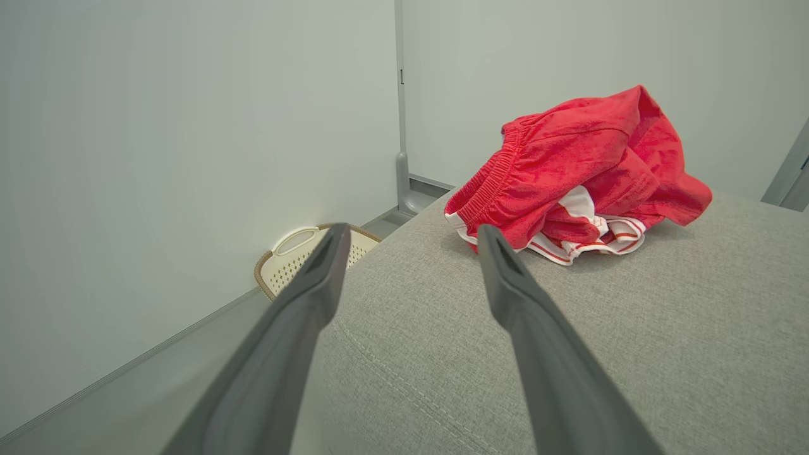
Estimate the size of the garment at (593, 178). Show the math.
True span ≈ 24.9 cm
Edges: (454, 226), (683, 148)
Apparent span = √((683 − 454)² + (226 − 148)²) = 242 px
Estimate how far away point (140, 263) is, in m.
0.49
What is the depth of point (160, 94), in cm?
44.1
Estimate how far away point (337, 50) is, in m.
0.63
